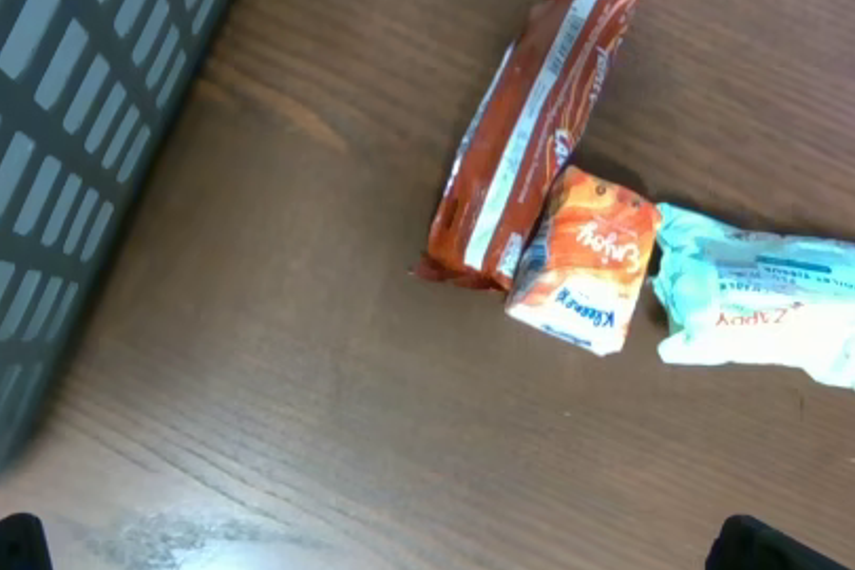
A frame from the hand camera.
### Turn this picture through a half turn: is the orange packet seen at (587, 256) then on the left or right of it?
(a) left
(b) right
a

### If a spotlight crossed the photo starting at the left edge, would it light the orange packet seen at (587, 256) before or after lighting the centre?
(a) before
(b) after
b

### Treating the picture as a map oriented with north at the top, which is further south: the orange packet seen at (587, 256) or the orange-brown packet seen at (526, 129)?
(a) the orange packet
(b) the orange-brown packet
a

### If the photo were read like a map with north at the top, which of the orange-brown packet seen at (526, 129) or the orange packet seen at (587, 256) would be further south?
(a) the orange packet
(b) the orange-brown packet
a

